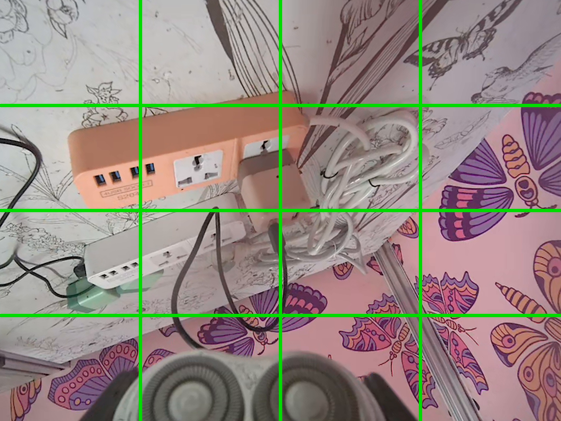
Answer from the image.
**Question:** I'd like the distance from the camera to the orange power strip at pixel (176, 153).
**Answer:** 223 mm

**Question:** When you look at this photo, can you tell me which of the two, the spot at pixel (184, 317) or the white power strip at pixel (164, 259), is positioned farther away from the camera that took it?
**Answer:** The spot at pixel (184, 317)

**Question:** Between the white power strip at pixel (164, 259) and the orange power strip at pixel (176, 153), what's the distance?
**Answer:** 162 mm

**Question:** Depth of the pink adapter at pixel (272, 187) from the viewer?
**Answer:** 251 mm

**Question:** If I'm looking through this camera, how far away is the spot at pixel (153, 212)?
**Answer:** 331 mm

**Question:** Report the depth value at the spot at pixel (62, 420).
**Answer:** 669 mm

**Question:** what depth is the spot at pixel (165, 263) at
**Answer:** 364 mm

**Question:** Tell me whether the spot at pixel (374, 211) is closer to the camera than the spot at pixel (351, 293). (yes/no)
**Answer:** Yes

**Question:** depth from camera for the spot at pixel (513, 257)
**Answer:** 560 mm

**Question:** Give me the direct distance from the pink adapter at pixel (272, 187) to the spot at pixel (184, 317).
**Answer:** 546 mm

